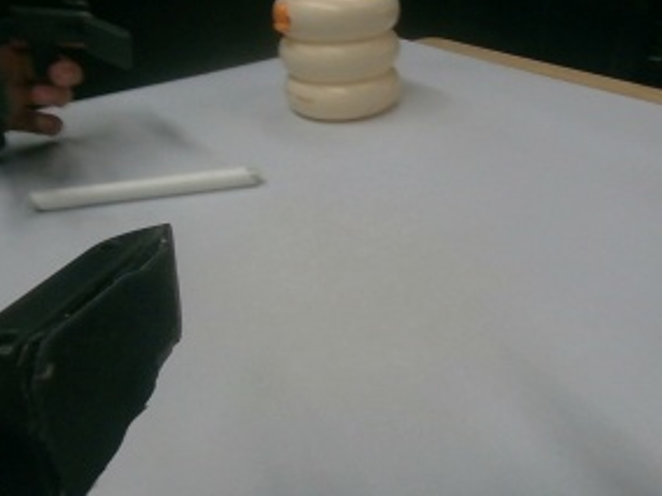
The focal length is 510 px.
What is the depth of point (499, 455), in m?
0.170
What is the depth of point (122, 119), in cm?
46.4
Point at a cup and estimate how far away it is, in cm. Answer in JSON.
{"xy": [336, 17], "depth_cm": 38.1}
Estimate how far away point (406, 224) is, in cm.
29.3
